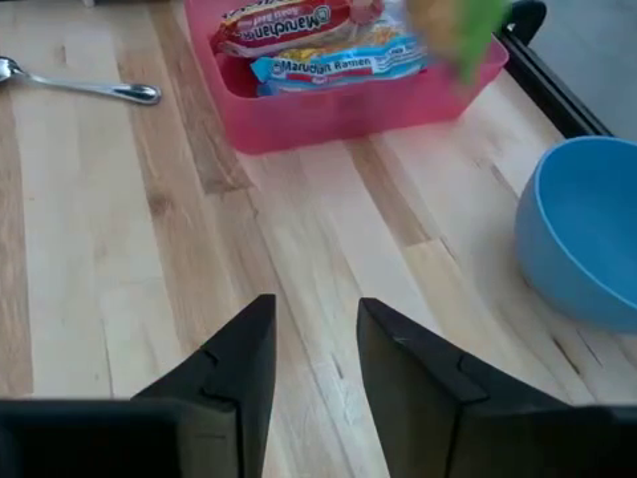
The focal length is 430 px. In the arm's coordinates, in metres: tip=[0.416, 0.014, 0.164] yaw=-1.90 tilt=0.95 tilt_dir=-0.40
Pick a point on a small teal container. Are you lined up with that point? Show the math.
Small teal container: pixel (611, 207)
Going straight down, the gripper lands at: (268, 434)
Offset right in the image ≈ 0.269 m
Offset up in the image ≈ 0.168 m
Image right, in the arm's axes = (cos(yaw), sin(yaw)) = (cos(-1.90), sin(-1.90)) = (-0.323, -0.946)
Image up, in the arm's axes = (-sin(yaw), cos(yaw)) = (0.946, -0.323)
Move = offset right × image right + offset up × image up = 0.269 × (-0.323, -0.946) + 0.168 × (0.946, -0.323) = (0.072, -0.309) m
Goal = tip + move = (0.416, 0.014) + (0.072, -0.309) = (0.488, -0.295) m
Distance to move = √(0.072² + (-0.309)²) = 0.317 m
Lined up (within 0.02 m)? 0.317 ≥ 0.02, so no
